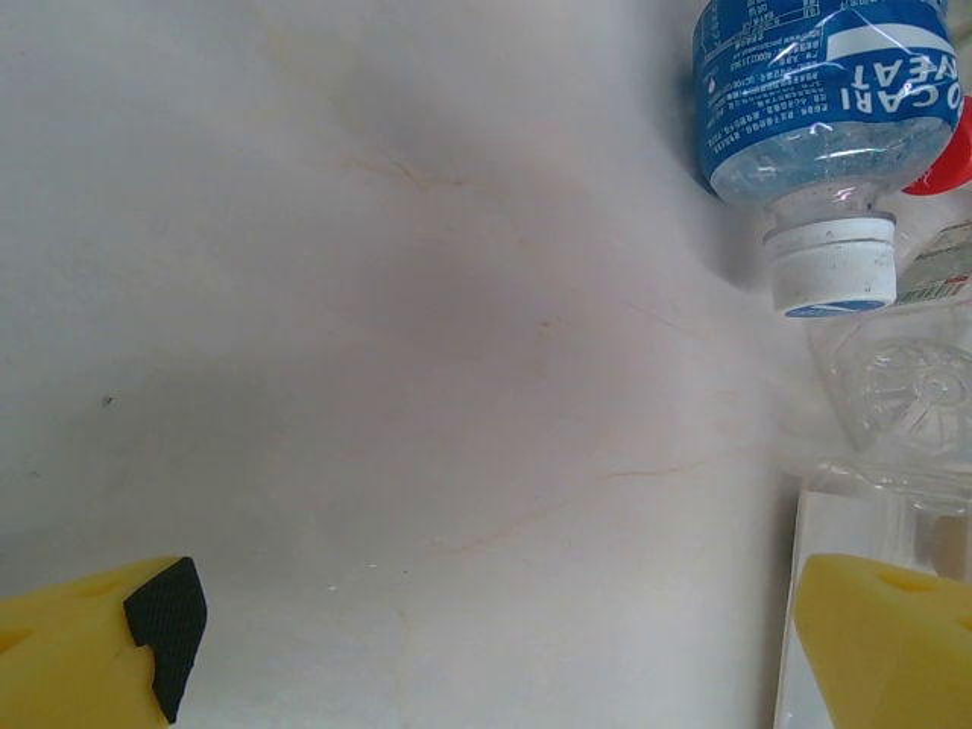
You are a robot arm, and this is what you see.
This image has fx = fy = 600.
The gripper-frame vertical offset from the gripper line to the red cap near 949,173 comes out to four centimetres up.
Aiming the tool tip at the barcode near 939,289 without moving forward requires fourteen centimetres to the right and one centimetre up.
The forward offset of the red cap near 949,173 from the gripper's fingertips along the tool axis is thirteen centimetres.
